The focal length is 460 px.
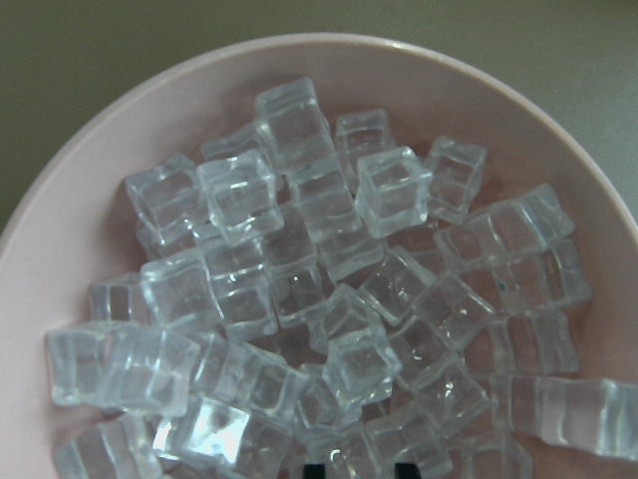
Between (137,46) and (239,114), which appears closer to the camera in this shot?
(239,114)

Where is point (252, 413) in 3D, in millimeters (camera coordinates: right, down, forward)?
(-24, 63, 166)

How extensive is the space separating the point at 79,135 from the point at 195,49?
0.454 ft

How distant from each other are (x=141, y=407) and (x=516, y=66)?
0.846 feet

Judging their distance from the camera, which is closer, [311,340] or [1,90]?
[311,340]

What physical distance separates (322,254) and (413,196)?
4.0cm

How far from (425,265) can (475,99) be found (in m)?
0.066

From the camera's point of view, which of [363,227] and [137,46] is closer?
[363,227]

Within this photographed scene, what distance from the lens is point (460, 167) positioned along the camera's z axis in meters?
0.175

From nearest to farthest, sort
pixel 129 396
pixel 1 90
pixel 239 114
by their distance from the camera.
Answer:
pixel 129 396 < pixel 239 114 < pixel 1 90

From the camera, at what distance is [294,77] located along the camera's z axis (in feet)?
0.517

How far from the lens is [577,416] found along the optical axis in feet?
0.476

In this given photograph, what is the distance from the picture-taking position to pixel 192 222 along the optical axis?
167 mm

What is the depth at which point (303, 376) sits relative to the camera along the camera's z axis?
0.173m

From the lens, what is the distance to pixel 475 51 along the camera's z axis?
265mm

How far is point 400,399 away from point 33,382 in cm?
12.5

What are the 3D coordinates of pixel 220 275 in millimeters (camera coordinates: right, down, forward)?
(-36, 14, 166)

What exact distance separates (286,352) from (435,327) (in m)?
0.059

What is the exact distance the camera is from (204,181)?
0.156 m

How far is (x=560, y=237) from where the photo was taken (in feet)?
0.524

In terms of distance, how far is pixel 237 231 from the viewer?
16.0 cm

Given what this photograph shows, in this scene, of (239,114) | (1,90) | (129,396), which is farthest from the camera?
(1,90)

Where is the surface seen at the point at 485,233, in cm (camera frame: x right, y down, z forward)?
(6.0, -0.2, 16.7)
